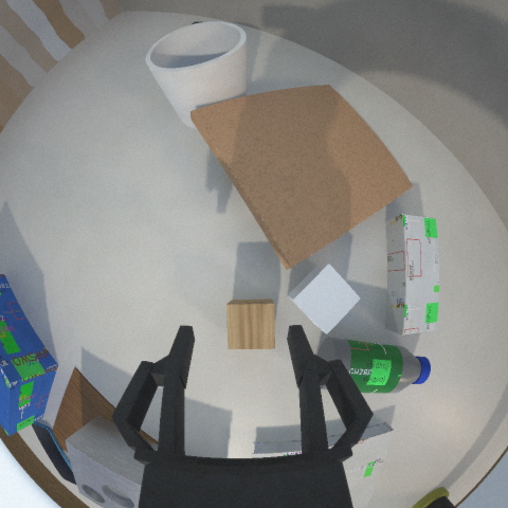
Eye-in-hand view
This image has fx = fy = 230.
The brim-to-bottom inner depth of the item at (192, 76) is 92 millimetres.
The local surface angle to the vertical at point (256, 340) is 90 deg.
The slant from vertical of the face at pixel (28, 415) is 0 deg.
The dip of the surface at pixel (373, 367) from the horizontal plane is 19 deg.
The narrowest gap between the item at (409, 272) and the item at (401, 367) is 13 millimetres.
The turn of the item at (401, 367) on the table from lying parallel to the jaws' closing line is 14 deg.
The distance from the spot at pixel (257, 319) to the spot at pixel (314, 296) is 47 millimetres.
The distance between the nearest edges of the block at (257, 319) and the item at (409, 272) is 118 millimetres.
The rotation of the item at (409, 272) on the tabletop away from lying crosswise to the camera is 88 deg.
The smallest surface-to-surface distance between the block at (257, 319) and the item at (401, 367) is 47 millimetres.
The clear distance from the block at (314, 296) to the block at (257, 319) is 14 millimetres.
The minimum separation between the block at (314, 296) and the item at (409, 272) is 50 millimetres.
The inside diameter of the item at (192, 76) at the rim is 87 millimetres.
